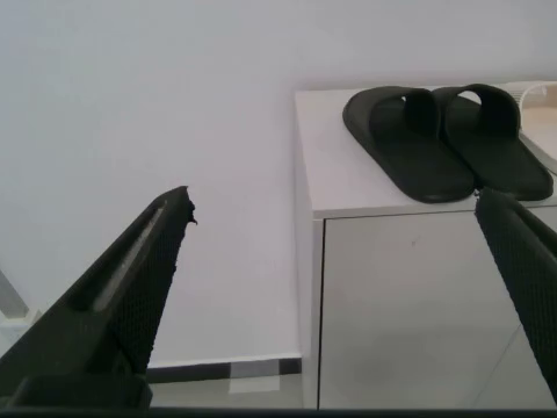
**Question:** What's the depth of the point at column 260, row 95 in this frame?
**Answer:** 591 mm

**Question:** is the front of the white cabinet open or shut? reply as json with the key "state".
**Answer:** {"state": "shut"}

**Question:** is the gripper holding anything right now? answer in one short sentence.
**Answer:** no, there's nothing between its fingers.

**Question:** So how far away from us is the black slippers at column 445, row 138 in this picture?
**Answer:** 402 mm

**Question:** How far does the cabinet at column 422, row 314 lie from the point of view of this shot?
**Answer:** 434 mm

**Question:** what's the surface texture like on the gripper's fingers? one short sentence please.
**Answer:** they have a fine, bumpy, grid-like texture.

